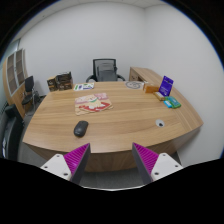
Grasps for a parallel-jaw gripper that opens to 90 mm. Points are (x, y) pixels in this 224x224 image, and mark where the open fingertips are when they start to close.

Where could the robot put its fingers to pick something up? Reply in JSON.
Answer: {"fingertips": [[73, 128], [87, 134]]}

